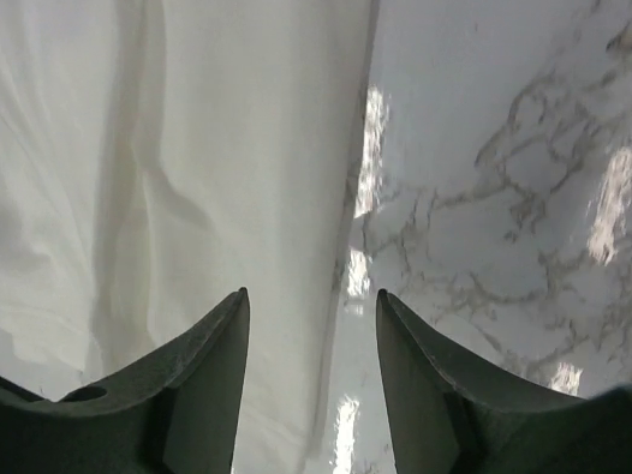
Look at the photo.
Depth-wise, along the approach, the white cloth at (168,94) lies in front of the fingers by 4 in.
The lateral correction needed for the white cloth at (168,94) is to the left.
